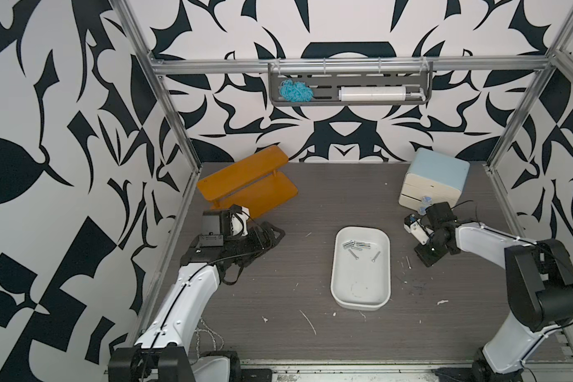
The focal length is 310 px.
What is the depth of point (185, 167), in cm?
123.2
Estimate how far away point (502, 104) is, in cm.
106.3
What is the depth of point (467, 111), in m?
1.098
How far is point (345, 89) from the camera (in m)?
0.922
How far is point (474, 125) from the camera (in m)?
1.130
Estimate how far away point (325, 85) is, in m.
0.945
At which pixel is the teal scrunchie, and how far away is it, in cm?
(296, 91), 91.9 cm
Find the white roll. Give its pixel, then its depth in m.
(346, 93), 0.916 m
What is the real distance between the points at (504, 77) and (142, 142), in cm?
114.3
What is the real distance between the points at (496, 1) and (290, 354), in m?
1.065
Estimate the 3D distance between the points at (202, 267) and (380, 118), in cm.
80.6
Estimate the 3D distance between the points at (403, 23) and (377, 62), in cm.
11.9
